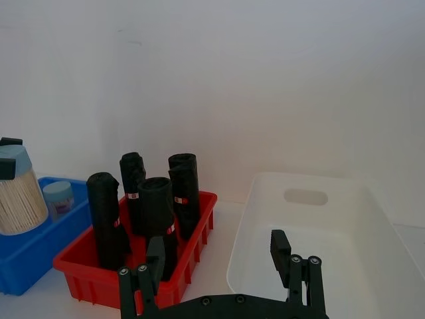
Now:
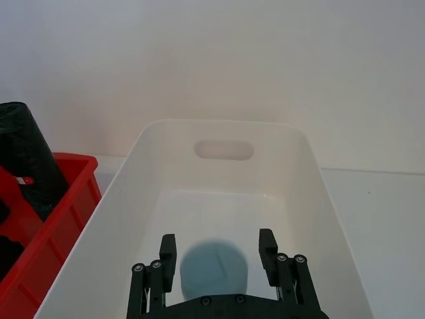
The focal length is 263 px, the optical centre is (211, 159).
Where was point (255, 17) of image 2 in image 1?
[331, 112]
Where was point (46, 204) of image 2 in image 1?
[188, 219]
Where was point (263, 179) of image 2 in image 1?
[334, 221]
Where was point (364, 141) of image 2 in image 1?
[416, 201]
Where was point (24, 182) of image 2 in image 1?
[181, 202]
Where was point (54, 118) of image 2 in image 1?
hidden
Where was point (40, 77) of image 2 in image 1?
[179, 141]
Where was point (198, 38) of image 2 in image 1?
[291, 123]
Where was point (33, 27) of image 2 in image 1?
[186, 112]
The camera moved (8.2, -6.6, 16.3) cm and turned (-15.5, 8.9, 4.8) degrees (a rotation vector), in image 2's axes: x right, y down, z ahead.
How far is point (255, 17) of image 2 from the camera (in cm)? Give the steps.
Same point in image 1: (331, 112)
Lens distortion: small
Corrected for the turn = (331, 112) rotated by (15.5, -8.9, -4.8) degrees = (286, 29)
Disparity in x = 286 − 255 = 31 px
Pixels from centre = 286 − 211 = 75 px
Depth = (focal length × move right − pixels from centre × move ahead) ÷ disparity = (263 × 8.2 − 75 × 16.3) ÷ 31 = (2156.6 − 1222.5) ÷ 31 = 934.1 ÷ 31 = 30.1 cm
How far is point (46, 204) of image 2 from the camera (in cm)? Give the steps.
Same point in image 1: (188, 219)
Lens distortion: small
Corrected for the turn = (188, 219) rotated by (15.5, -8.9, -4.8) degrees = (149, 151)
Disparity in x = 149 − 46 = 103 px
Pixels from centre = 149 − 211 = -62 px
Depth = (focal length × move right − pixels from centre × move ahead) ÷ disparity = (263 × 8.2 − (-62) × 16.3) ÷ 103 = (2156.6 − (-1010.6)) ÷ 103 = 3167.2 ÷ 103 = 30.7 cm
